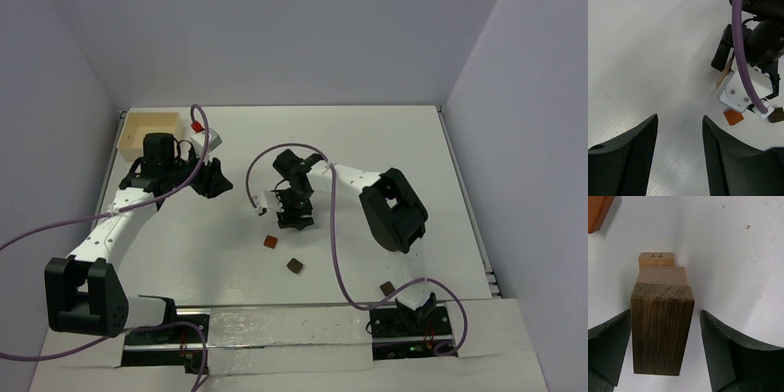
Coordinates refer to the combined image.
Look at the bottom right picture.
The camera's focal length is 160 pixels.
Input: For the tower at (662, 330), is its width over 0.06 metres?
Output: no
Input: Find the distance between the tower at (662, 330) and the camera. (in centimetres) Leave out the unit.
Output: 8.4
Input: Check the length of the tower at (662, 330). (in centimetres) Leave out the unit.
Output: 8.3
